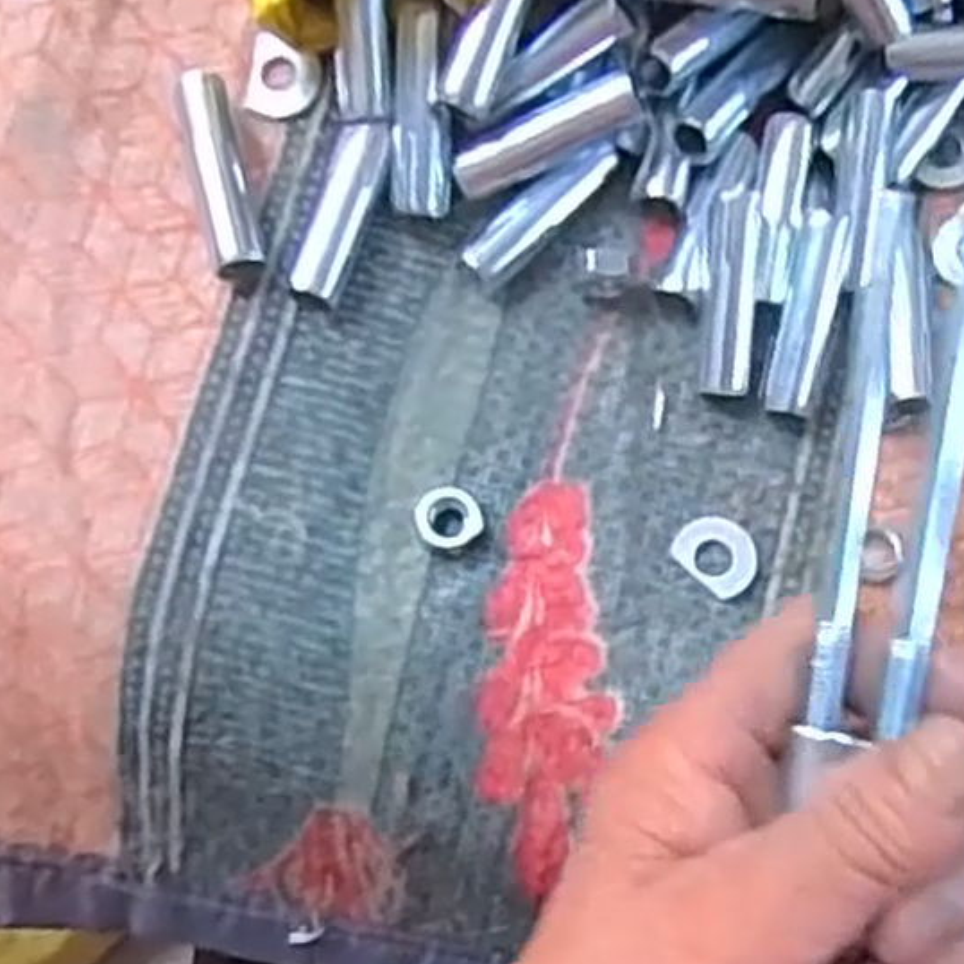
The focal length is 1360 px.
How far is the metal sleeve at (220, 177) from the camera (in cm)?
28.7
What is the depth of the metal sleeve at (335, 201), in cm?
28.8
